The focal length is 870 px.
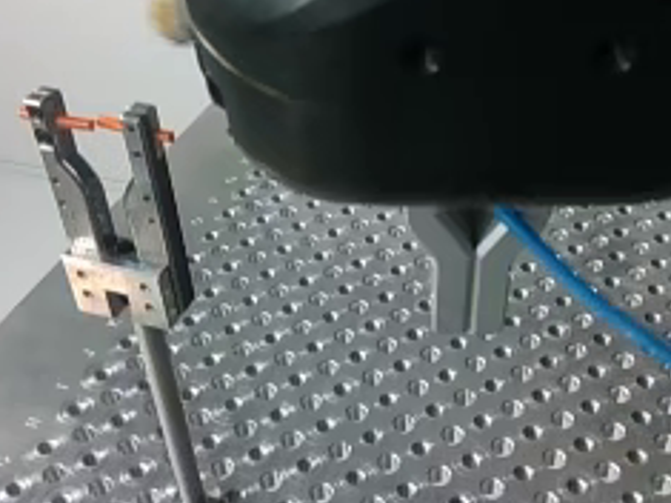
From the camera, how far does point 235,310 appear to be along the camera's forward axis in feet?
1.334

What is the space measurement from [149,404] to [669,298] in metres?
0.237

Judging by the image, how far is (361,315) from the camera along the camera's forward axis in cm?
39.8

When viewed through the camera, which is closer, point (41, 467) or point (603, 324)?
point (41, 467)

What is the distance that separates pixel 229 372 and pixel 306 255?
0.083 meters

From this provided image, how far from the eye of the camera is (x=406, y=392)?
0.360 metres

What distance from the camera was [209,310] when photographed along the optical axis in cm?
40.8

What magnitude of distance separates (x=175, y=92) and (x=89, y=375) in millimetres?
1184

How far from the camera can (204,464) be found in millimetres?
338

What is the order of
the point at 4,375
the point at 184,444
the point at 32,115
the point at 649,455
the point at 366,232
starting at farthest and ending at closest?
the point at 366,232
the point at 4,375
the point at 649,455
the point at 184,444
the point at 32,115

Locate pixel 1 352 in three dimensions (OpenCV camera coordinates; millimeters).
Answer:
(-146, 45, 393)

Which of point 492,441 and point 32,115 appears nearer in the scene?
point 32,115

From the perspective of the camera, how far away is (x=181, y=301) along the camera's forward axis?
0.246 meters

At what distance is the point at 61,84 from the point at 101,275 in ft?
4.721

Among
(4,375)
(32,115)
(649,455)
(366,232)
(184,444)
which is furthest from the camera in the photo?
(366,232)

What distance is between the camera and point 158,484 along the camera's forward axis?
13.08 inches

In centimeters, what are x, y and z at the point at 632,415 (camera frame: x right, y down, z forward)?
(12.0, 6.7, 34.3)

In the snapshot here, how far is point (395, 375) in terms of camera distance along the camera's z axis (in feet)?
1.203

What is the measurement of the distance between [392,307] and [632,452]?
12.5cm

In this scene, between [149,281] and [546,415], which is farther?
[546,415]

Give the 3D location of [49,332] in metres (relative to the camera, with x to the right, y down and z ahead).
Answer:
(-0.128, 0.037, 0.401)

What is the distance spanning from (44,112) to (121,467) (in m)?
0.169

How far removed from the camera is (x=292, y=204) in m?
0.469
